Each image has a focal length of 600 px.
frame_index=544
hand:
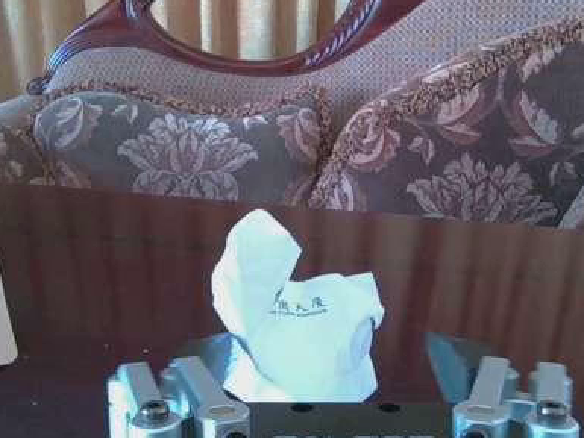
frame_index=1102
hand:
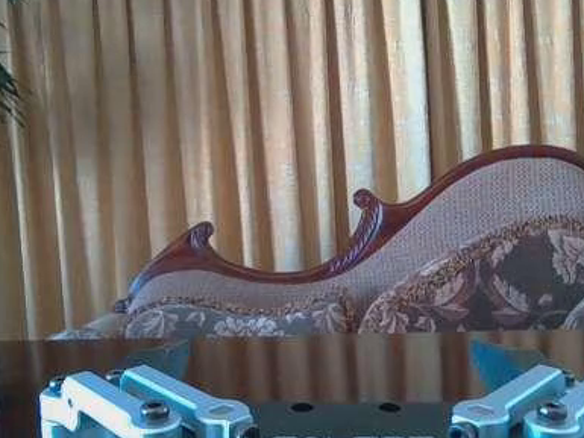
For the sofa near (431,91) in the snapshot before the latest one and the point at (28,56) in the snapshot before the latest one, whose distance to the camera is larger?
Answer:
point at (28,56) in the snapshot before the latest one
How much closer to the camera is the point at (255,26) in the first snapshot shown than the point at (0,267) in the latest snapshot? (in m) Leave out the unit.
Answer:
0.76
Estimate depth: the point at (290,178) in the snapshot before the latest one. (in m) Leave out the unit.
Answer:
1.36
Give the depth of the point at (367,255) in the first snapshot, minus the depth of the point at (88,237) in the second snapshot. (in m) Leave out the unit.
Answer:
-2.38
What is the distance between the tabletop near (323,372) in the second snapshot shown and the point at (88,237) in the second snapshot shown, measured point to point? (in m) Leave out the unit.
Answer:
2.30
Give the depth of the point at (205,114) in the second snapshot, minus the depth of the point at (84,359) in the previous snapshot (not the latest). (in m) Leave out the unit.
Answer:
2.32
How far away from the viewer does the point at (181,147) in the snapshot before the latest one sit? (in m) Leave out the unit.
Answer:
1.36
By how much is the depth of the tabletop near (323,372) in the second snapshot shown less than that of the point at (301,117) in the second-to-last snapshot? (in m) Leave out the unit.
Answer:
0.72
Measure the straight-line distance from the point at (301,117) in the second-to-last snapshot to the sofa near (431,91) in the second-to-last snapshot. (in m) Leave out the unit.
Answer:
0.30
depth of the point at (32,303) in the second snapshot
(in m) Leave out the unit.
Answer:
2.76
